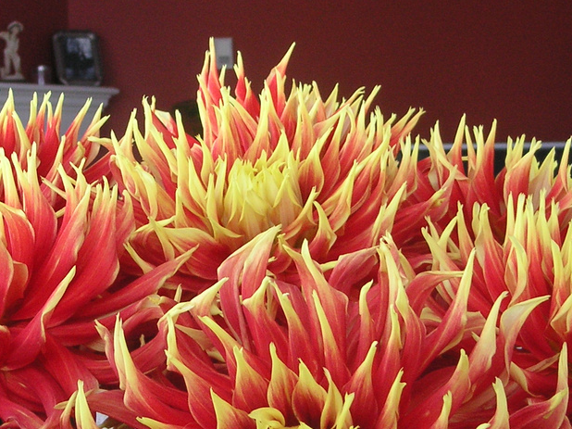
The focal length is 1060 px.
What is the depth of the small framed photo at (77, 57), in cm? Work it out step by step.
Endpoints: (77, 30), (77, 85)
Real size ≈ 28.1 cm
Apparent size = 85 − 30 = 55 px
Depth = focal length × real size / apparent size = 1060 × 28.1 / 55 = 541.6 cm
